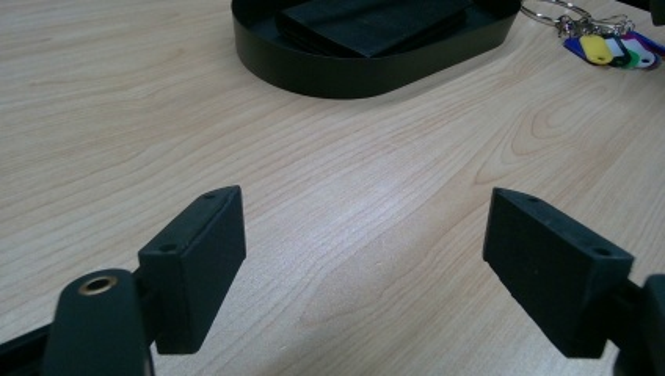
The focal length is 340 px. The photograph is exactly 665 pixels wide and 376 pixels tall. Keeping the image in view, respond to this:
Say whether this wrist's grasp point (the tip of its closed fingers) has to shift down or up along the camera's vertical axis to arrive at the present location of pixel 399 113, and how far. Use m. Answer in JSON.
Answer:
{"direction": "up", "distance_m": 0.060}

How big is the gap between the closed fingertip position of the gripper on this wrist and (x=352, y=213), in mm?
62

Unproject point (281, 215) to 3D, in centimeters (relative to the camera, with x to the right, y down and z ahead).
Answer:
(-2.6, 1.3, 17.0)

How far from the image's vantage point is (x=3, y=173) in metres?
0.169

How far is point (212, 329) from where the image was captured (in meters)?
0.131

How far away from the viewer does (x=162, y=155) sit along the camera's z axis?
188 mm

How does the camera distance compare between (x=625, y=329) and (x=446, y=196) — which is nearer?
(x=625, y=329)

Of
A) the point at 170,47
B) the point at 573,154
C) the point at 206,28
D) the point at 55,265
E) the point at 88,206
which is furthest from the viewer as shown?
the point at 206,28

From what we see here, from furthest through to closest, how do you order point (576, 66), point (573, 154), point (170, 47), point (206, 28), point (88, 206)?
point (576, 66)
point (206, 28)
point (170, 47)
point (573, 154)
point (88, 206)

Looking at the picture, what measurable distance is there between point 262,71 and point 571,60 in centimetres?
29.6

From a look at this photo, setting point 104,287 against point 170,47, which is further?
point 170,47

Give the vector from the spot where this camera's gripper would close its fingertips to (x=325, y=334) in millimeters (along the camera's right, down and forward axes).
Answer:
(-12, 50, 21)

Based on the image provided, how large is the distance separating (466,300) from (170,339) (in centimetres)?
12.4

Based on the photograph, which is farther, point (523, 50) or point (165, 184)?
point (523, 50)

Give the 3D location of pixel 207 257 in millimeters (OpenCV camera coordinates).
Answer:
(-28, 15, 75)

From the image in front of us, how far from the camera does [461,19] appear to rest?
330 mm

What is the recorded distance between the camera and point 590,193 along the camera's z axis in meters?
0.204

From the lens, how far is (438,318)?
0.470 feet

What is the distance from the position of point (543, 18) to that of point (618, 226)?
31.0 cm

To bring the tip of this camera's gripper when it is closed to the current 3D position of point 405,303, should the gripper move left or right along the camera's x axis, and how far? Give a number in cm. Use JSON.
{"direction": "right", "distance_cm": 2.2}

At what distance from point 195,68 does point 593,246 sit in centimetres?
25.8

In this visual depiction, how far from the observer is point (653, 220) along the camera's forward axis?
0.195 meters

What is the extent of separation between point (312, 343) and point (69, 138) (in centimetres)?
17.5

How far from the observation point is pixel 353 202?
0.590 feet

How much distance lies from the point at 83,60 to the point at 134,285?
0.828 feet

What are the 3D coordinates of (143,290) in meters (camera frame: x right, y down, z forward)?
(-0.037, 0.020, 0.065)

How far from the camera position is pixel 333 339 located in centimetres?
13.3
